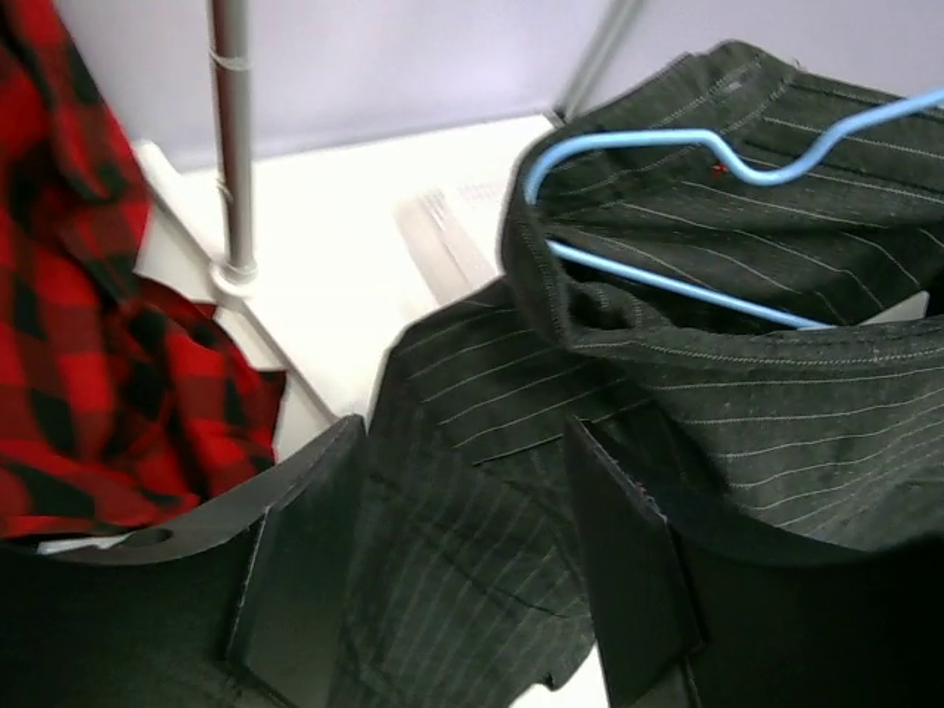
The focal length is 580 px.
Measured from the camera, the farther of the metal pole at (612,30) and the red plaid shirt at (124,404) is the metal pole.
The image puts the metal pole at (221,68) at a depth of 35.1 cm.
